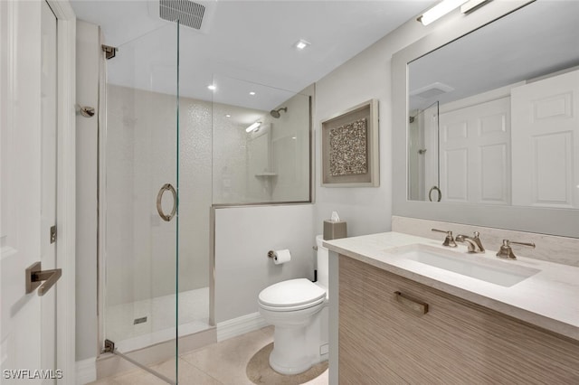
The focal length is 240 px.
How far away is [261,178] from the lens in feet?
7.26

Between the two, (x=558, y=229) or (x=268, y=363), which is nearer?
(x=558, y=229)

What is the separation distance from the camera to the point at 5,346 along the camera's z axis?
0.47 metres

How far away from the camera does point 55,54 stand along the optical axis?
1.37 m

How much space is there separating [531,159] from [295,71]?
1.82 m

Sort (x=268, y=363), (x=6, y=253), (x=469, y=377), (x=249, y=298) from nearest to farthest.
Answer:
1. (x=6, y=253)
2. (x=469, y=377)
3. (x=268, y=363)
4. (x=249, y=298)

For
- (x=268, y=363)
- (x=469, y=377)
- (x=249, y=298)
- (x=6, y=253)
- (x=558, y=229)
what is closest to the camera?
(x=6, y=253)

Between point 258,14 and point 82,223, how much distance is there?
68.1 inches

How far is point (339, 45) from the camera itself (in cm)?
177

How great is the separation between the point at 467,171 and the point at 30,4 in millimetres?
1715

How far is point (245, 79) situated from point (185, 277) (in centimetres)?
203

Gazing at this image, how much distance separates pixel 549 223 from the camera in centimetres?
96

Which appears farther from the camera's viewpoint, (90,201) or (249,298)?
(249,298)

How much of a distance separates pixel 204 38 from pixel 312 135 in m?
1.24

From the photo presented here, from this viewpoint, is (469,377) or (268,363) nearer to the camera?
(469,377)

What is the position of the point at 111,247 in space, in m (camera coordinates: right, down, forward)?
(-1.19, 0.37, 1.58)

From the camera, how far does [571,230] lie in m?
0.91

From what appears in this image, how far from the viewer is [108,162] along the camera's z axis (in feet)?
5.15

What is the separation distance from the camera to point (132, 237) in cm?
157

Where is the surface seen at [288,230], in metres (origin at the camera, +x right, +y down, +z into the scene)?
(-0.01, 0.36, 2.26)

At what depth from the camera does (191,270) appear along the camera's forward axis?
242 centimetres

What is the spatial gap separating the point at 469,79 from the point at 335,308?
1.34m

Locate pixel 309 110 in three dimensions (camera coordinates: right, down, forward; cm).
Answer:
(21, -84, 243)
